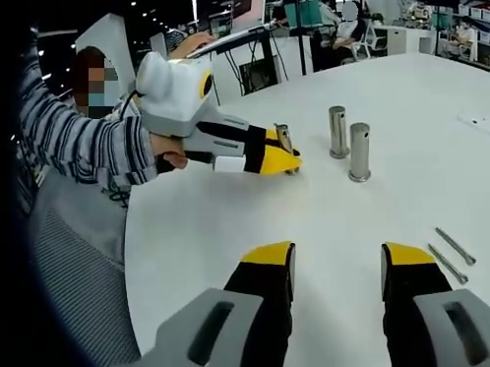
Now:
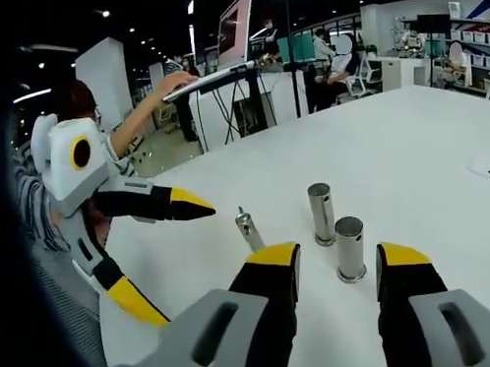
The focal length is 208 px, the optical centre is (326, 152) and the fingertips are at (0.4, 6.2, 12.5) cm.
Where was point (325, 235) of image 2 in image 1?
[338, 150]
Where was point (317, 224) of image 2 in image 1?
[333, 141]
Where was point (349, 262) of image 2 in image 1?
[358, 162]
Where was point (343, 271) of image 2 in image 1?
[354, 172]
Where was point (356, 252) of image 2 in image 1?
[364, 155]
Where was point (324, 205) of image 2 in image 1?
[340, 121]
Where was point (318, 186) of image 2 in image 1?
[336, 107]
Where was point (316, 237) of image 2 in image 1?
[331, 152]
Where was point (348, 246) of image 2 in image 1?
[357, 147]
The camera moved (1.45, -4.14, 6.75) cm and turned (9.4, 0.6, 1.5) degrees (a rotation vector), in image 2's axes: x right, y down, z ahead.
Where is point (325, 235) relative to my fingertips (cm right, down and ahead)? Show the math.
Same point in image 1: (338, 150)
Lens distortion: too large to triangulate
Depth by eye ≈ 19.2 cm
Right of the camera ≈ -0.1 cm
Down from the camera ≈ 8.1 cm
From the fingertips = (right, down, depth) - fingertips = (-0.1, 8.1, 19.2) - (0.4, 6.2, 12.5) = (-0.5, 1.9, 6.7) cm
Would the fingertips close on that exact spot? no
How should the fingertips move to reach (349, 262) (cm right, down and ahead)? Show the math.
Same point in image 1: (358, 162)
Lens distortion: too large to triangulate
Depth by eye ≈ 14.2 cm
Right of the camera ≈ 1.8 cm
Down from the camera ≈ 8.3 cm
From the fingertips = (right, down, depth) - fingertips = (1.8, 8.3, 14.2) - (0.4, 6.2, 12.5) = (1.4, 2.1, 1.7) cm
Would the fingertips close on that exact spot? no
